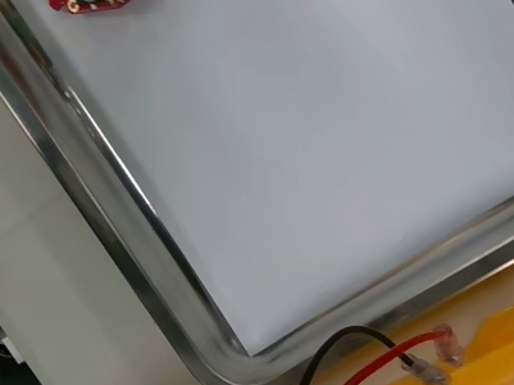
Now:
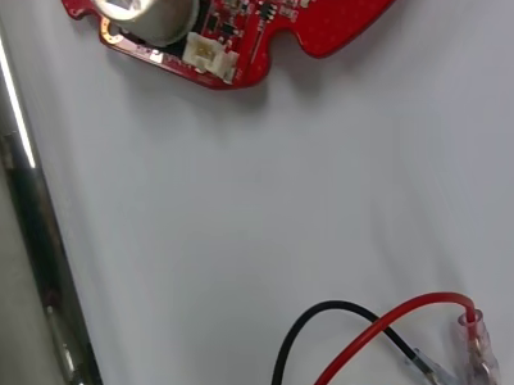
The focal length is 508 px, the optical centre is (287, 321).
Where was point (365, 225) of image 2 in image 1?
[205, 39]
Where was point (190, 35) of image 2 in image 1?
out of view
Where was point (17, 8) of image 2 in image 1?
[33, 19]
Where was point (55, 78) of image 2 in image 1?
[59, 41]
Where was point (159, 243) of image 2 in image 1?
[127, 91]
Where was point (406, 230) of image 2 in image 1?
[222, 32]
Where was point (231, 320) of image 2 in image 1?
[170, 111]
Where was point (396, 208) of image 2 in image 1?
[214, 25]
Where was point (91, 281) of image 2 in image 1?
[106, 125]
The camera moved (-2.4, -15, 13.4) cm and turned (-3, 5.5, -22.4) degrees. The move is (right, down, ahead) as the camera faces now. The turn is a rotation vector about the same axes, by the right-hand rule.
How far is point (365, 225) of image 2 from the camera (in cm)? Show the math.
In image 1: (205, 39)
Lens distortion: small
Corrected for the turn = (205, 39) rotated by (3, -5.5, 22.4) degrees = (277, -19)
Shift in y = -19 - 225 = -244 px
Pixels from centre = -19 - 321 = -340 px
Depth = (focal length × move down - pixels from centre × move ahead) / shift = (508 × (-15) - (-340) × 13.4) / (-244) = (-7620 - (-4556)) / (-244) = -3064 / (-244) = 12.6 cm
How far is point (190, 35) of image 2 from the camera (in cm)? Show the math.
In image 1: out of view, so can't triangulate
Depth by eye ≈ 9.8 cm
